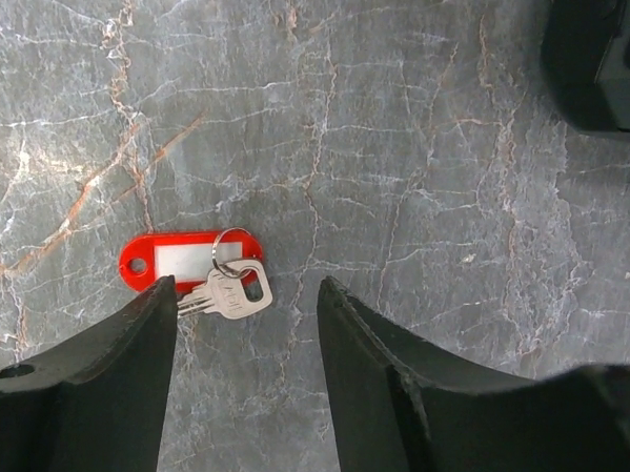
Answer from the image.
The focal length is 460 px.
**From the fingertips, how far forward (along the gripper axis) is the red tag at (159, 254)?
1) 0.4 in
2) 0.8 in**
1)

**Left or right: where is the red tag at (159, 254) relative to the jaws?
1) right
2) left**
2)

